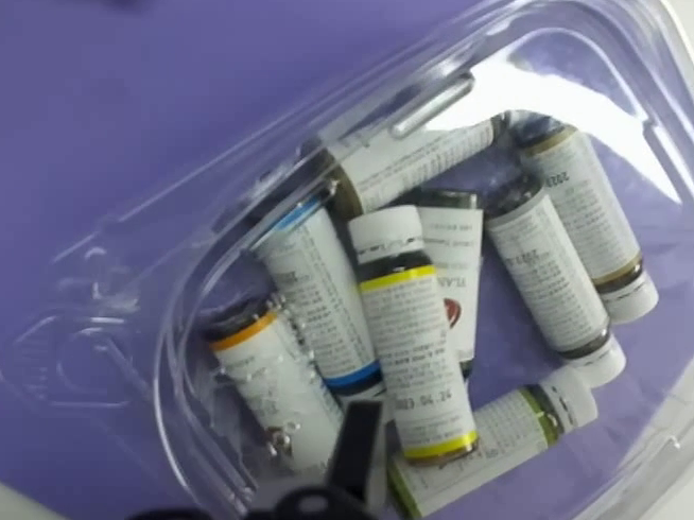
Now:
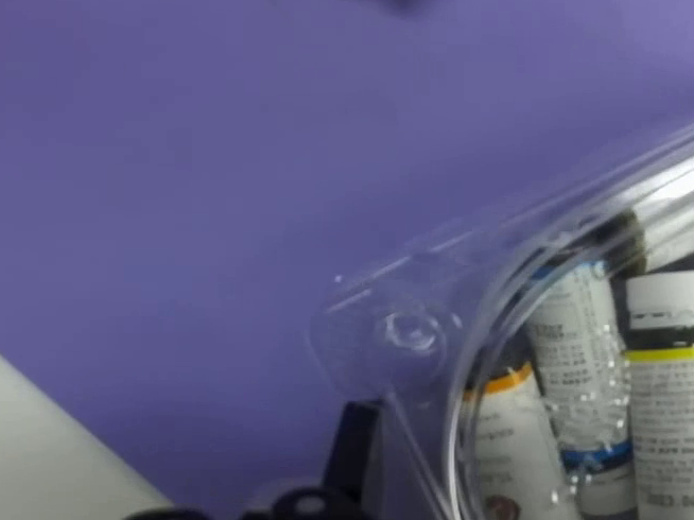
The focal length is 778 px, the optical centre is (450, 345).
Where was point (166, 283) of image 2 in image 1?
out of view
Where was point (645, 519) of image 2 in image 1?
[399, 423]
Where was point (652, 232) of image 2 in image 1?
[355, 179]
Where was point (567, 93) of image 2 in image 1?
[272, 66]
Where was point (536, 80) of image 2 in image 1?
[240, 57]
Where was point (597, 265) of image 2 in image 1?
[316, 214]
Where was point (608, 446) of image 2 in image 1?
[360, 367]
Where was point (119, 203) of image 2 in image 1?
out of view
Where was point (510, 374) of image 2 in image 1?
[257, 320]
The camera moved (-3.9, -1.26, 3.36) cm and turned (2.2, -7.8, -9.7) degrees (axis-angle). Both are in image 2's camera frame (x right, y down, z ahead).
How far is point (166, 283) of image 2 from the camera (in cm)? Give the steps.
Match in image 1: out of view, so can't triangulate
Depth by eye ≈ 19.7 cm
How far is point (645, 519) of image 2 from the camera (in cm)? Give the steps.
Match in image 1: (399, 423)
Lens distortion: small
Without the rotation = (399, 423) rotated by (-2.2, 7.8, 9.7) degrees = (490, 452)
Disparity in x = 490 - 645 = -155 px
Pixels from centre = 490 - 450 = 40 px
Depth = (focal length · move right - pixels from centre · move ahead) / disparity = (778 · (-3.9) - 40 · 3.36) / (-155) = (-3034.2 - 134.4) / (-155) = -3168.6 / (-155) = 20.4 cm
